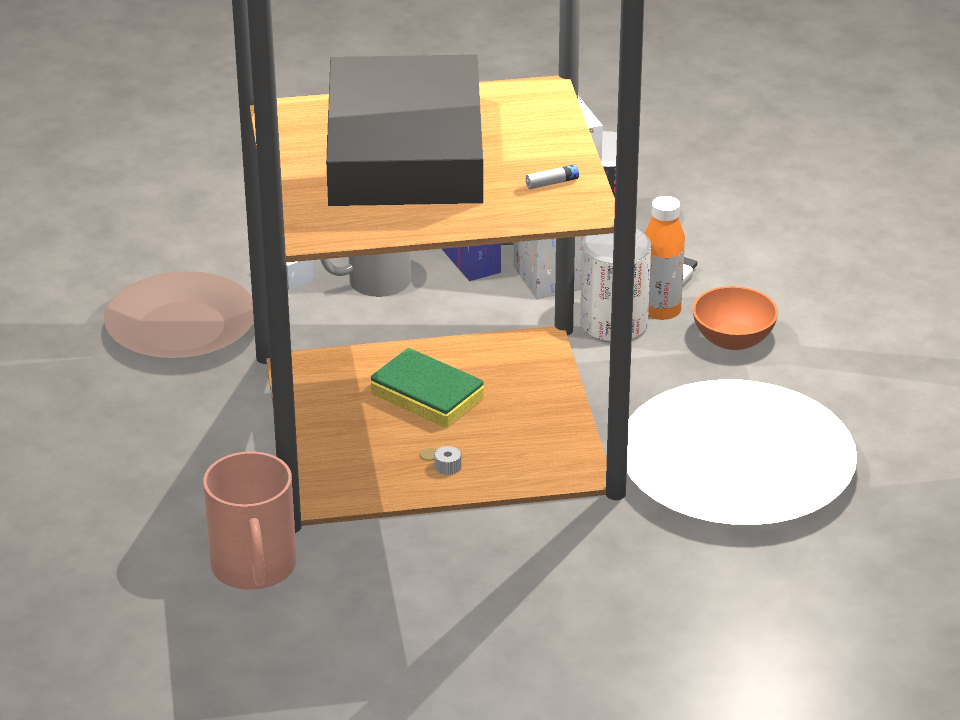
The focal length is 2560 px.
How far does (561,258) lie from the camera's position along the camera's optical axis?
2.73m

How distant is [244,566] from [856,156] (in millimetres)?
1041

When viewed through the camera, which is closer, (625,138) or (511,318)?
(625,138)

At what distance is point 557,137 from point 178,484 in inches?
20.34

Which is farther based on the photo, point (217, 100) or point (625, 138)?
point (217, 100)

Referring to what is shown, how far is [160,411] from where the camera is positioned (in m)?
2.68

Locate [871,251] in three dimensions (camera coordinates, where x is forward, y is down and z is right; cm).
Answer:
(291.7, -12.4, 44.6)

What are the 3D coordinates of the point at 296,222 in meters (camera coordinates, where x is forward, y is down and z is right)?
(2.383, -0.128, -0.171)

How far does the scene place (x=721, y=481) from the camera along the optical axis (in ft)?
8.44

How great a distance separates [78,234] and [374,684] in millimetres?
840

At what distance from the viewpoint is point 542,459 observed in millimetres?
2596

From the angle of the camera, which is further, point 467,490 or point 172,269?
point 172,269

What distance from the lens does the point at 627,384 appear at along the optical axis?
247.3 cm

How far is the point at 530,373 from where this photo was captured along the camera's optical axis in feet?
8.91

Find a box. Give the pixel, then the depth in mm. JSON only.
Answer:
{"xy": [404, 131], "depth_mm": 2420}

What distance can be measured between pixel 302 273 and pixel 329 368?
0.17 m

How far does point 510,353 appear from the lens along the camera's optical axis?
2746 millimetres

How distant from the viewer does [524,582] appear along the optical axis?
2453 mm

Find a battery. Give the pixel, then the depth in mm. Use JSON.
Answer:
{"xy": [552, 176], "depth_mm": 2425}
